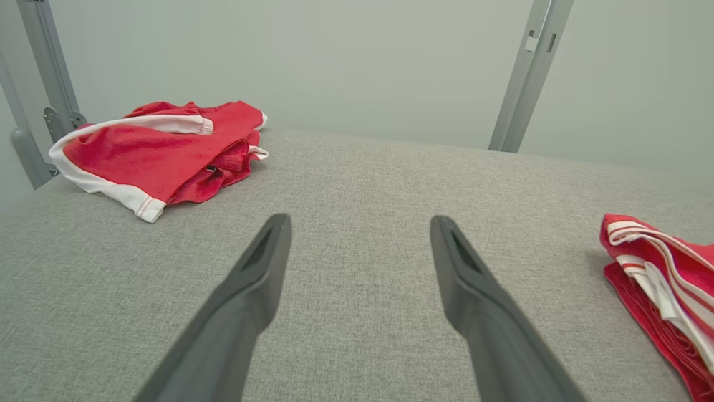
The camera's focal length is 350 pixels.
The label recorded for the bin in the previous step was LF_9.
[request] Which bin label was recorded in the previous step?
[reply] LF_9
[request] depth from camera for the spot at (336, 214)
[cm] Use a full sentence.
[reply] The spot at (336, 214) has a depth from the camera of 31 cm.
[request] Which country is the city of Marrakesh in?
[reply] Marrakesh is in Morocco.
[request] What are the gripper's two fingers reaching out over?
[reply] The gripper's fingers are over a grey, fabric-like surface.
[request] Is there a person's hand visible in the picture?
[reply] No, there isn't.
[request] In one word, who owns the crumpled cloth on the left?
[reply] Unknown
